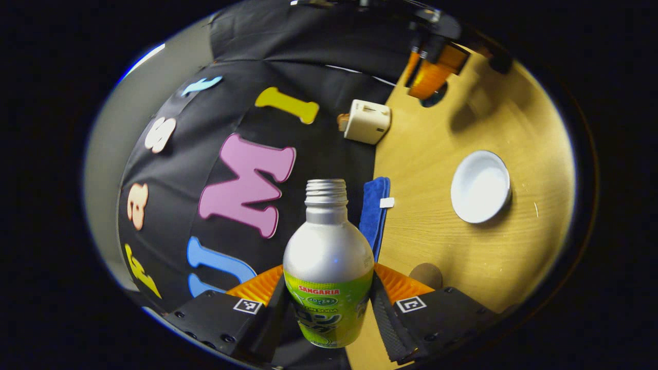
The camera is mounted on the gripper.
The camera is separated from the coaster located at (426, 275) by 0.205 meters.
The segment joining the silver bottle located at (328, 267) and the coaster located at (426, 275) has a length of 0.244 meters.
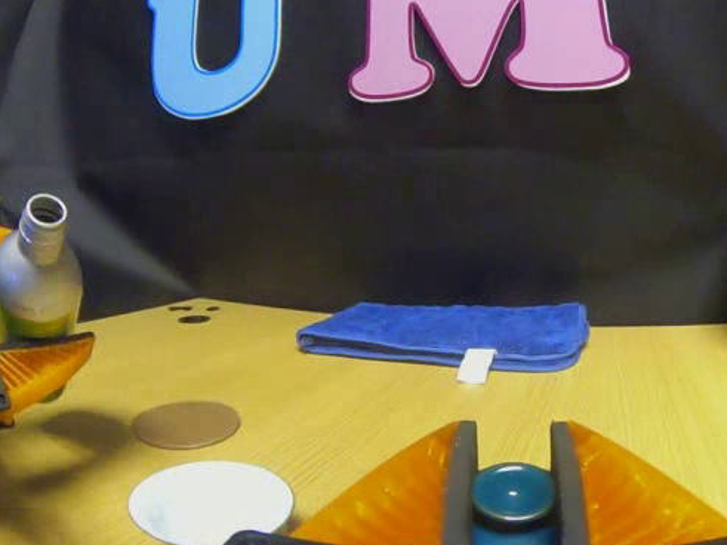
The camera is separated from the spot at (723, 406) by 0.311 meters.
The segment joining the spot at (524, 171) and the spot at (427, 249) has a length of 0.199 meters.
